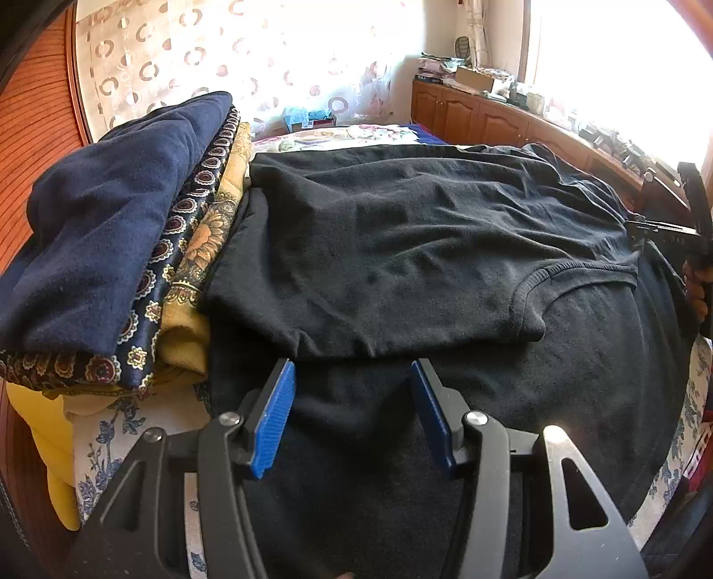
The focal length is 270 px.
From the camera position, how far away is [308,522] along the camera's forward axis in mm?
77

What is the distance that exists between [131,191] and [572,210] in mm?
363

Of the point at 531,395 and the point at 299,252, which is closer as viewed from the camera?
the point at 531,395

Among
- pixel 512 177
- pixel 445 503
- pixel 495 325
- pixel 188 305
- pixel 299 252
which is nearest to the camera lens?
pixel 445 503

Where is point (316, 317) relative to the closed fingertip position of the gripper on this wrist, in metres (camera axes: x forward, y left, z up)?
(0.001, 0.018, 0.025)

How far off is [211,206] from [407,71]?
226.2 cm

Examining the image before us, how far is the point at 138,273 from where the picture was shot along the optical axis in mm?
80

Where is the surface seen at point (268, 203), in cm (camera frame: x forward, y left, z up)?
(17.0, 5.8, 6.2)

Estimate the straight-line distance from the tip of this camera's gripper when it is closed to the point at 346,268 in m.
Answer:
0.057

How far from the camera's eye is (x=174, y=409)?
0.354 feet

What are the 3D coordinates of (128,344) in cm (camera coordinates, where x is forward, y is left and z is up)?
(7.1, 8.0, -1.7)

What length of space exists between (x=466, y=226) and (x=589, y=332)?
0.369ft

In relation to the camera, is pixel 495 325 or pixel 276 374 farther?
pixel 495 325

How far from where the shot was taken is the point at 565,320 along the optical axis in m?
0.136

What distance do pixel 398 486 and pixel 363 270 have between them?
0.371 ft

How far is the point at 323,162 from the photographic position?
0.796 ft

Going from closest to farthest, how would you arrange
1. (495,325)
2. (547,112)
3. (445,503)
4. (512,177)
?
(445,503)
(495,325)
(512,177)
(547,112)

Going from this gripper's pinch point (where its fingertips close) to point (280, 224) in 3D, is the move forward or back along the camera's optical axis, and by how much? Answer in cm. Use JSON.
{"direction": "forward", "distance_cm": 3.1}

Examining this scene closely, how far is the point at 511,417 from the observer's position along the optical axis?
0.102 m

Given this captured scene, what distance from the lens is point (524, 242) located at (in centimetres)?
17.0

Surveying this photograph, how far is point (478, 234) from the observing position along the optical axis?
167 mm

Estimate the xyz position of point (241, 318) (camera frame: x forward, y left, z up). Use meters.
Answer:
(0.109, 0.048, -0.009)

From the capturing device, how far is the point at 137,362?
0.072 meters

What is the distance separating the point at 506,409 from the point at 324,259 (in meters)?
0.125

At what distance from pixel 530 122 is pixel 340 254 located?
152.4cm

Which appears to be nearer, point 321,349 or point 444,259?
point 321,349

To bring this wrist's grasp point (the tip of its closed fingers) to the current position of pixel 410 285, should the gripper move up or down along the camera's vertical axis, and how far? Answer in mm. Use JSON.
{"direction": "up", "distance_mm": 41}
